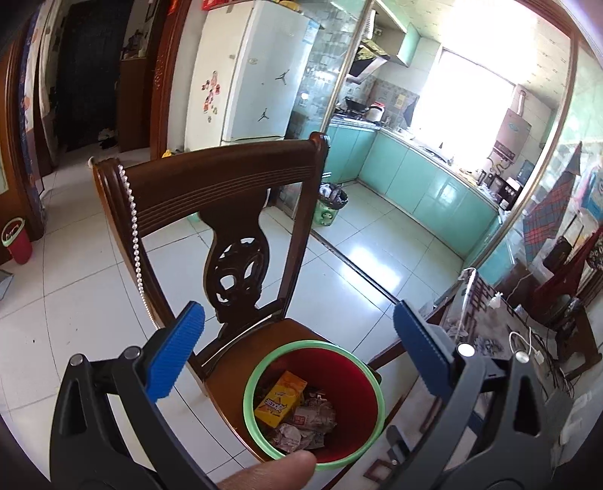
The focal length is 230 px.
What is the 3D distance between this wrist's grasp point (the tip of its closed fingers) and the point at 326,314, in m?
1.216

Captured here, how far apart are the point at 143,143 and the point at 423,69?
3.672 meters

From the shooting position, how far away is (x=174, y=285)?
3.663ft

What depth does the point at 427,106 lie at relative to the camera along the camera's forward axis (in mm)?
2338

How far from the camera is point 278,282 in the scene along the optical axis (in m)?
1.347

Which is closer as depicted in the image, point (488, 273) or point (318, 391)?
point (318, 391)

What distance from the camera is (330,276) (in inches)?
59.11

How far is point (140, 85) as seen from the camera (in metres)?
1.648

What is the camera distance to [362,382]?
37.9 cm

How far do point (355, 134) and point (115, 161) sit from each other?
91.83 inches

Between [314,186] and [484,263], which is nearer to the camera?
[314,186]

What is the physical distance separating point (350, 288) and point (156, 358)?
148.5 cm

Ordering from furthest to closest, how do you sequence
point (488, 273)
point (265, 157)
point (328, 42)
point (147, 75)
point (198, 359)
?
point (147, 75)
point (328, 42)
point (488, 273)
point (198, 359)
point (265, 157)

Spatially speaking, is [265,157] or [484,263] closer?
[265,157]

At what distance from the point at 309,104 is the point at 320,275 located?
117.1 centimetres

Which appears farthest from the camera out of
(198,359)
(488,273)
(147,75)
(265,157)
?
(147,75)

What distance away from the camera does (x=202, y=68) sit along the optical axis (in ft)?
3.527

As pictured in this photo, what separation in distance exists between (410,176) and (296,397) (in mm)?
2591

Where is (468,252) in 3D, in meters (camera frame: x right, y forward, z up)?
(1.952, 2.184, -0.183)

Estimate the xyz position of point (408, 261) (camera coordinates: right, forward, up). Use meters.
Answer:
(0.950, 1.877, -0.217)

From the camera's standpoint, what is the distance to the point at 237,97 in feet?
3.353

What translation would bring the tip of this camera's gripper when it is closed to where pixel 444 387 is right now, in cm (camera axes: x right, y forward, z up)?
(5.1, -7.4, -1.8)

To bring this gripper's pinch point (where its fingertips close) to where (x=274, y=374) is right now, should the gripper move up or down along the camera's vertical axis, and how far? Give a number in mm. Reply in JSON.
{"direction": "down", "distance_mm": 256}

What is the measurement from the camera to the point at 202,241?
1.413 m

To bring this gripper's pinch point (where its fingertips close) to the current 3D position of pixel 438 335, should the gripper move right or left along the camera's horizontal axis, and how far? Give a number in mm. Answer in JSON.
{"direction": "right", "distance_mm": 56}

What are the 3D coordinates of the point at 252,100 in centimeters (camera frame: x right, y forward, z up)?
(-26.2, 109.5, 74.7)

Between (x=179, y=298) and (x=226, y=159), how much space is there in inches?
40.19
